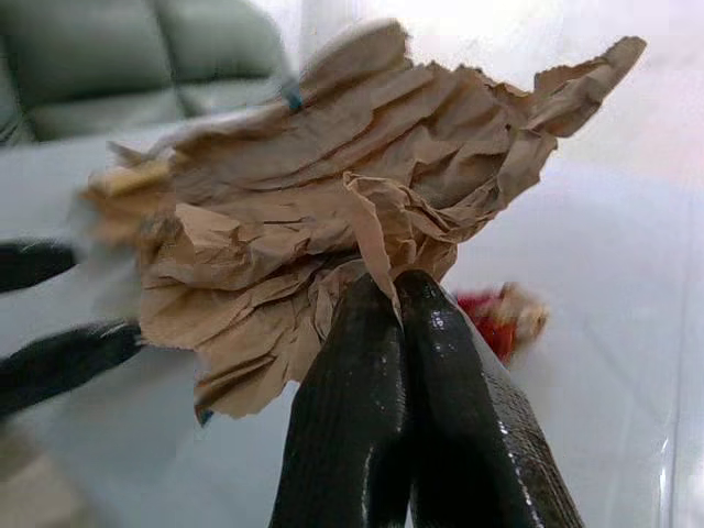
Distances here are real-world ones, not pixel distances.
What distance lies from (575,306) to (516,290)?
7.6 cm

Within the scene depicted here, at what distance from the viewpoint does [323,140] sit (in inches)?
5.87

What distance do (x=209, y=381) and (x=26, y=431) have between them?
0.173 metres

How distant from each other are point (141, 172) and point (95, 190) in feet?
0.148

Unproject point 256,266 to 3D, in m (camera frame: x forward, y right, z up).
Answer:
(0.123, -0.027, -0.003)

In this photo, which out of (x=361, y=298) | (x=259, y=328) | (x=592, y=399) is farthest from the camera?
(x=592, y=399)

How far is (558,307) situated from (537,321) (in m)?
0.065

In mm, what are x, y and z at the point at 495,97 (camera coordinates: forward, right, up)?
(131, 42, 47)

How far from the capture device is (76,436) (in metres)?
0.209

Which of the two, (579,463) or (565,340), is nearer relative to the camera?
(579,463)

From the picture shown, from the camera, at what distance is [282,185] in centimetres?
14.8

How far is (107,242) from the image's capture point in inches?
14.20

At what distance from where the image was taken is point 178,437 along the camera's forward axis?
21.2 cm

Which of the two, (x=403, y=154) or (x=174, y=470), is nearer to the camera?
(x=403, y=154)

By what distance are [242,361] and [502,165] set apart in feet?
0.275

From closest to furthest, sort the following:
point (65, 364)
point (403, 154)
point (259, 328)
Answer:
point (259, 328) < point (403, 154) < point (65, 364)

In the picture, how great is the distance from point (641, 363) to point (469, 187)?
24.0 cm

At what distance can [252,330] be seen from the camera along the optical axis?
11.0cm

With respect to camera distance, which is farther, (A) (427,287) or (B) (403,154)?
(B) (403,154)

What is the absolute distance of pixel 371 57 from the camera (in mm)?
149

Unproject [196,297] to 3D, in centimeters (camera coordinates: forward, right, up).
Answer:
(12.5, -4.4, -1.1)

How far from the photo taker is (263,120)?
15.1 cm

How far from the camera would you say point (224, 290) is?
0.402 ft
